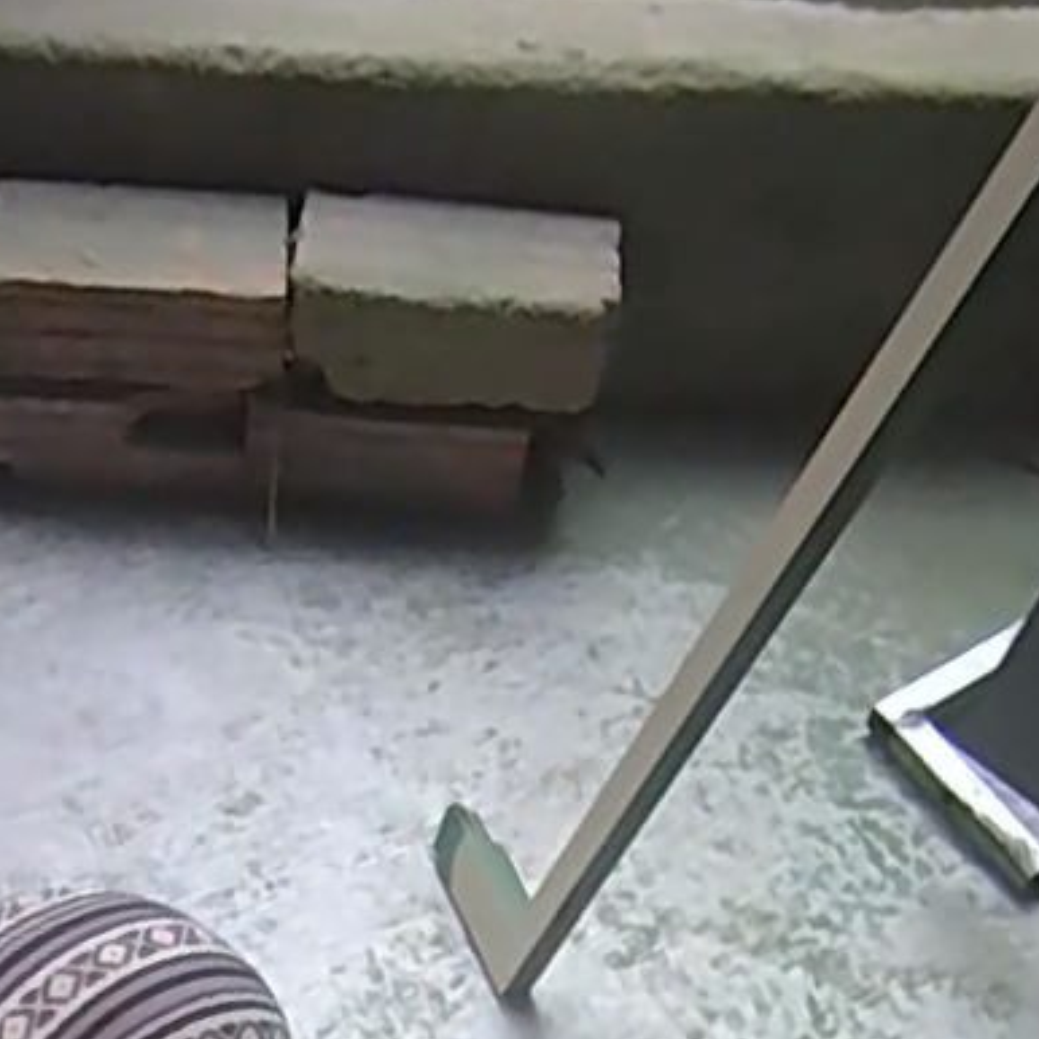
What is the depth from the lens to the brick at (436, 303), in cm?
95.7
